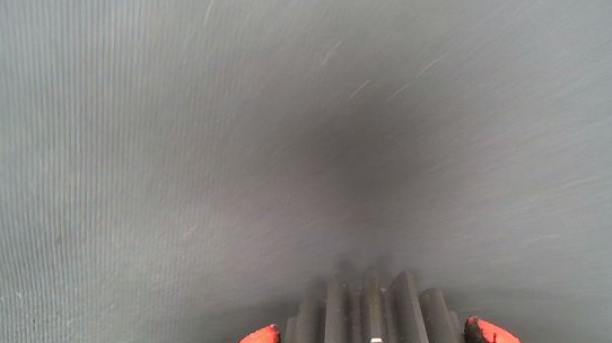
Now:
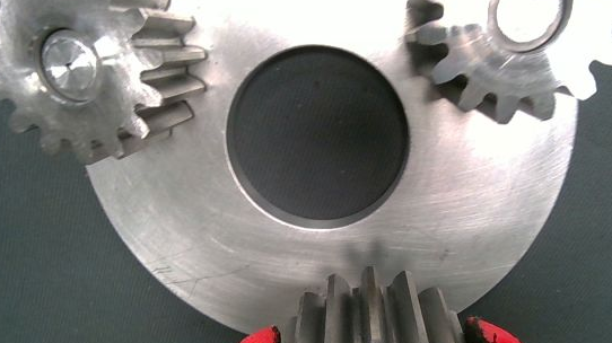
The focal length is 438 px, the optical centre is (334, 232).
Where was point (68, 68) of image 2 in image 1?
out of view
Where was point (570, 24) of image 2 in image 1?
out of view
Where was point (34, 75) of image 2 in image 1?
out of view
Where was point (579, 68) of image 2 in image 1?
out of view
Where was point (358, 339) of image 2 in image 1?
on the gripper
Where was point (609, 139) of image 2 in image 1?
out of view
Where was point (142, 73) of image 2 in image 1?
out of view
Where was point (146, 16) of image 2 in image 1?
out of view
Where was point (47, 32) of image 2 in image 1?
out of view
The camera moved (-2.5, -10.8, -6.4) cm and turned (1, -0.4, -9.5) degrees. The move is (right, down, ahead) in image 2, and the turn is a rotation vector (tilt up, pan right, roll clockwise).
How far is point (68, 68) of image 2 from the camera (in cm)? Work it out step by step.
Same point in image 1: out of view, so can't triangulate
Estimated depth: about 8.8 cm
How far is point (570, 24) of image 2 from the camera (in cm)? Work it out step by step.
Same point in image 1: out of view, so can't triangulate
Estimated depth: about 7.8 cm
